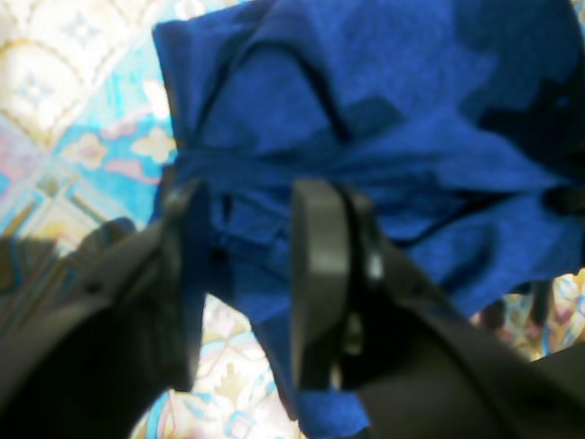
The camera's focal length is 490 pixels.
(1) The spot at column 199, row 149 is how far from the camera? I need it in cm.
Solution: 19.7 cm
(2) Estimate how far from the lens the T-shirt seen at column 393, row 94 is. I need it in cm.
Solution: 22.6 cm
(3) Which is closer to where the photo was taken from, the spot at column 188, row 420 or the spot at column 75, row 309?
Solution: the spot at column 75, row 309
